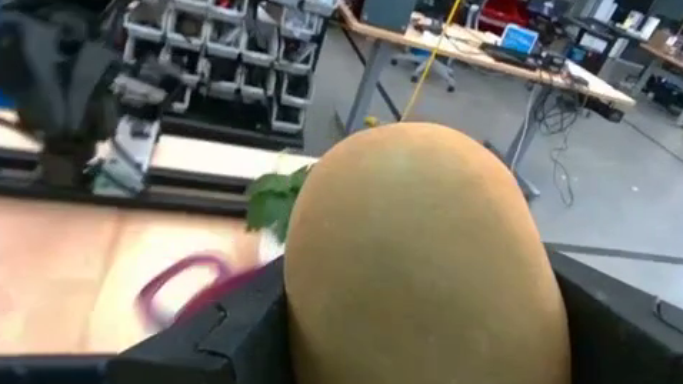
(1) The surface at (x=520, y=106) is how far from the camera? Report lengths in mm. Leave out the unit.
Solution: 4413
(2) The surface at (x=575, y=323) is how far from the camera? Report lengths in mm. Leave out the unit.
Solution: 78
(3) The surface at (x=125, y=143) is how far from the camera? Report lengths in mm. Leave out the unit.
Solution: 646
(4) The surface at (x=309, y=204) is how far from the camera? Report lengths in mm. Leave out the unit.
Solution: 84
